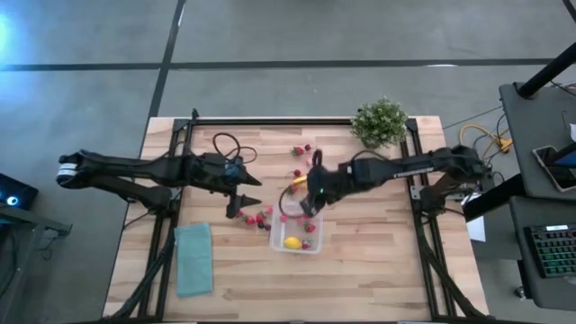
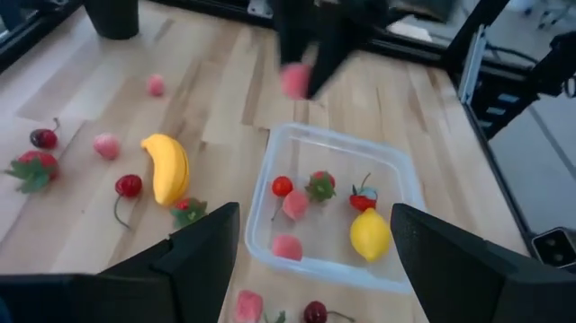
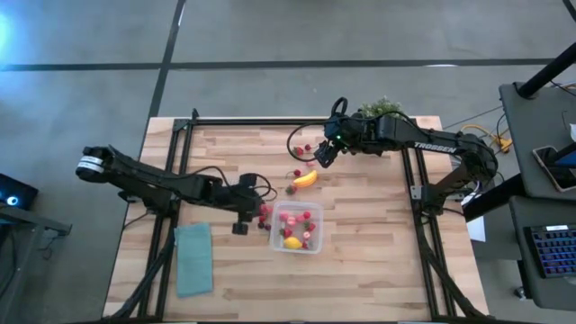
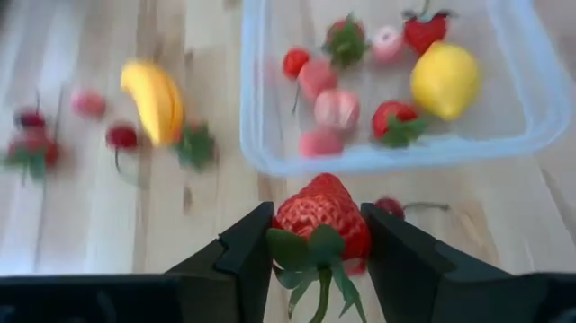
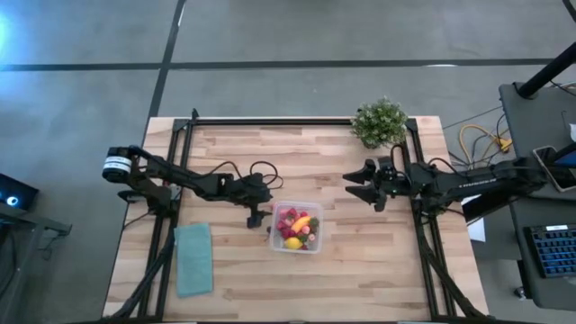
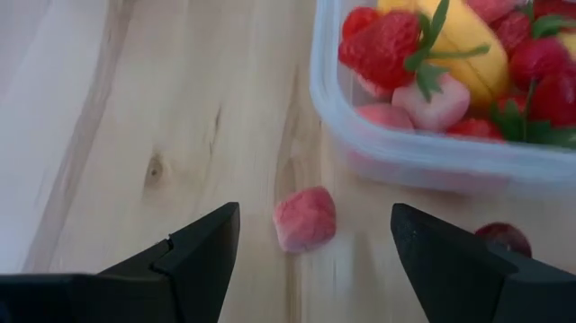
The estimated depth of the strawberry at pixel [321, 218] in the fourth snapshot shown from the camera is 0.087 metres.
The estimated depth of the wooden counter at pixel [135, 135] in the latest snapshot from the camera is 0.154 metres.
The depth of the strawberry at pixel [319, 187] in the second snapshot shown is 0.337 metres.
